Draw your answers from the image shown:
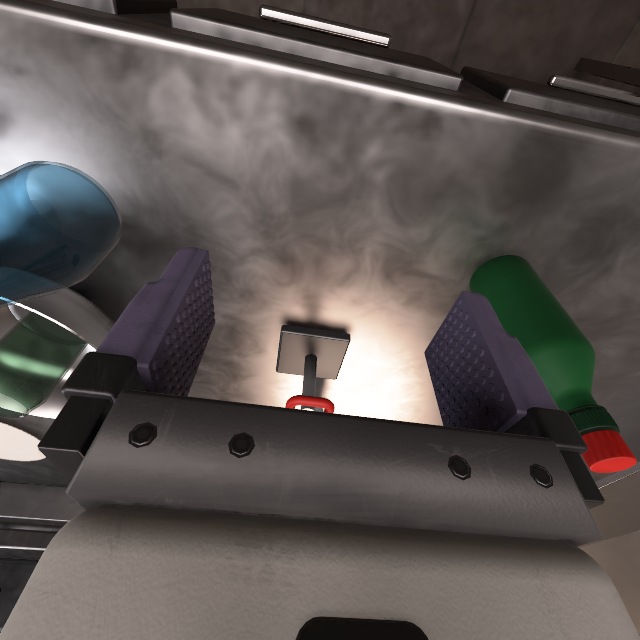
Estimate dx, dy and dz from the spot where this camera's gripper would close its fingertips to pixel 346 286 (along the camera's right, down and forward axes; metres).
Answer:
(0.029, -0.037, 0.271)

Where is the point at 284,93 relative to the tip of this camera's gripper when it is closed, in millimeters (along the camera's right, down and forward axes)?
(-34, -182, 132)

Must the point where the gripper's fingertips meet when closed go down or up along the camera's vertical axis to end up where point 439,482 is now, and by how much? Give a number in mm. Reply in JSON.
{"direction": "down", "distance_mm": 36}

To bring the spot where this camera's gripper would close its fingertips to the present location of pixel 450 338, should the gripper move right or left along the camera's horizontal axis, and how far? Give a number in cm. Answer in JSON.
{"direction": "right", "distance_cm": 4.7}

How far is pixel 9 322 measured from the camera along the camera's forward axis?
0.450 meters

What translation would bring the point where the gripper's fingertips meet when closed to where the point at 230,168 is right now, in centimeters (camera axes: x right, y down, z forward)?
(-9.0, -14.0, 17.5)

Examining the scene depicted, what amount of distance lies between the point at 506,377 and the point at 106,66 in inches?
13.87

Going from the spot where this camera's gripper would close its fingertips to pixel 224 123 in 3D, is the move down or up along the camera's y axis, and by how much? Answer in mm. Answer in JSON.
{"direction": "up", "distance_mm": 167}

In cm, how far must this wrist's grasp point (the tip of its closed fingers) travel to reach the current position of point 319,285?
27.4

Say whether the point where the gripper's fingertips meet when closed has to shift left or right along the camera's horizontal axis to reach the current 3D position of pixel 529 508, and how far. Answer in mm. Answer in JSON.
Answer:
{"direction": "right", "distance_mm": 35}

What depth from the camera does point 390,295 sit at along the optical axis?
0.410 m

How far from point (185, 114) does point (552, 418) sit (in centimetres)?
33.1

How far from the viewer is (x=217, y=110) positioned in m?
0.273

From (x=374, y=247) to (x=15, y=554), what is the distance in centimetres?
174.2

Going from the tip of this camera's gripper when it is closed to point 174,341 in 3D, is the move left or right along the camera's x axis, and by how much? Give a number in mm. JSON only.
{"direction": "left", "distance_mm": 46}

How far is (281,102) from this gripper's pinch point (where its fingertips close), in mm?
227

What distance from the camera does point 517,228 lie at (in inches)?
13.41

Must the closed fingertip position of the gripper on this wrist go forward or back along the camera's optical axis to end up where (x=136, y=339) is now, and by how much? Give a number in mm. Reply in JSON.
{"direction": "back", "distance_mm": 51}

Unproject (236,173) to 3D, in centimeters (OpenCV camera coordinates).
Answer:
(-8.1, -14.2, 30.9)

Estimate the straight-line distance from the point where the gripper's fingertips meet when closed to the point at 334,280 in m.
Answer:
0.269
